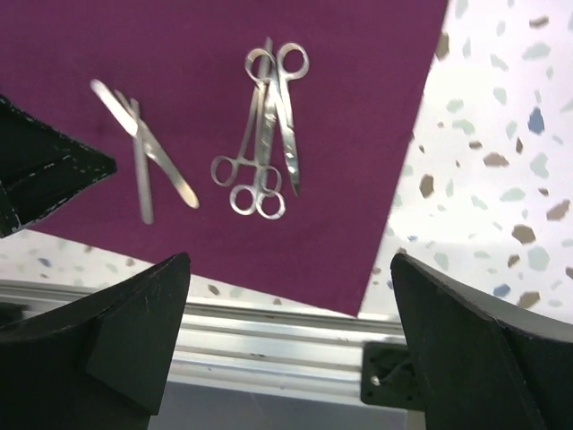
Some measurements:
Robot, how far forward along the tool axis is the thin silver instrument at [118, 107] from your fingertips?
23.0 cm.

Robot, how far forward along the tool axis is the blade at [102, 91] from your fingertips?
24.1 cm.

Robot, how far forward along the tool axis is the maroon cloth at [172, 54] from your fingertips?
25.1 cm.

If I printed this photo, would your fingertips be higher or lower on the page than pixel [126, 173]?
Lower.

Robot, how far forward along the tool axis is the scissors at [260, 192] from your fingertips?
16.1 cm.

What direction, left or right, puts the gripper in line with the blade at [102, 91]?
Left.

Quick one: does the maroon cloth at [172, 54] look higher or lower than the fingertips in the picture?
Higher.

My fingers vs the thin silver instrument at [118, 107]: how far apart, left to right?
Left: 17.5 cm.

